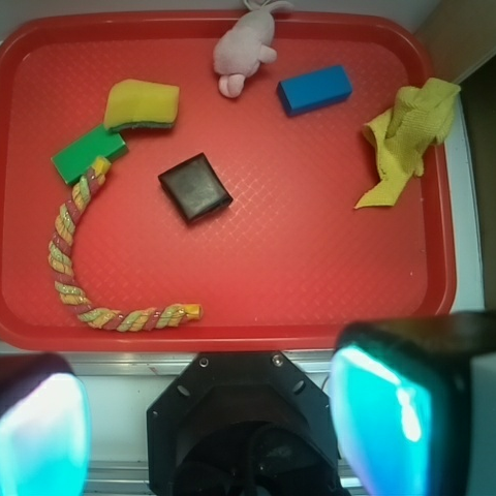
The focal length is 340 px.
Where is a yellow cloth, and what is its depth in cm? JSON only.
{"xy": [406, 141], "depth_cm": 29.0}
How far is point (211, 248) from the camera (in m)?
0.310
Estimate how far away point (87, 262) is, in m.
0.307
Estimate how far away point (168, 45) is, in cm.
32.8
